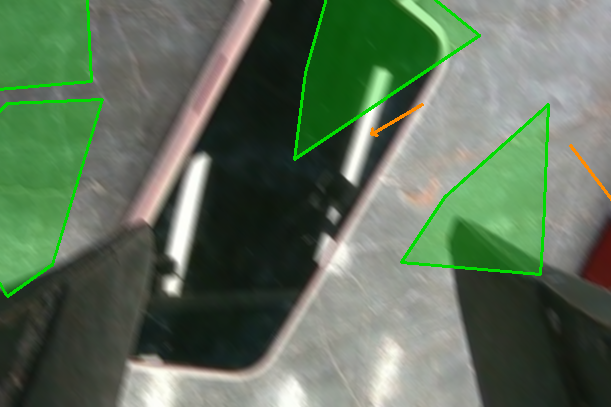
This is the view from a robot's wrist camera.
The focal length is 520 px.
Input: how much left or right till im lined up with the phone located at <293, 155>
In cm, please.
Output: 0.3 centimeters left
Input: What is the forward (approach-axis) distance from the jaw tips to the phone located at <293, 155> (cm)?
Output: 3.1 centimeters
